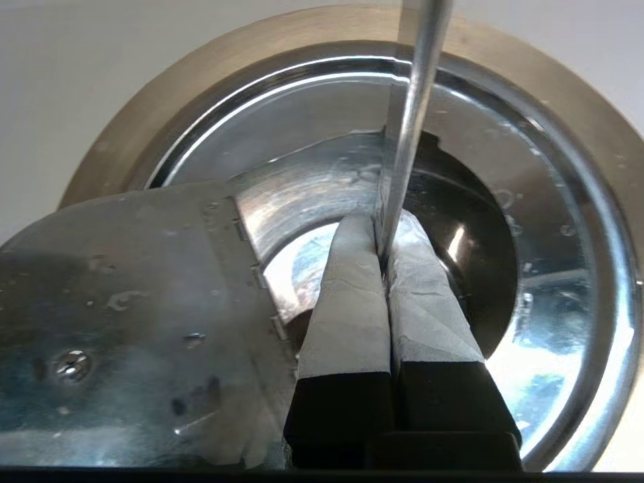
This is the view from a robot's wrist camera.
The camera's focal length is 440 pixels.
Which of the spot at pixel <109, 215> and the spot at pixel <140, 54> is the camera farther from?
the spot at pixel <140, 54>
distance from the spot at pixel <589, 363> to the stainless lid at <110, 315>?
~0.197 m
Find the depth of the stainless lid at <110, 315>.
~0.171 m
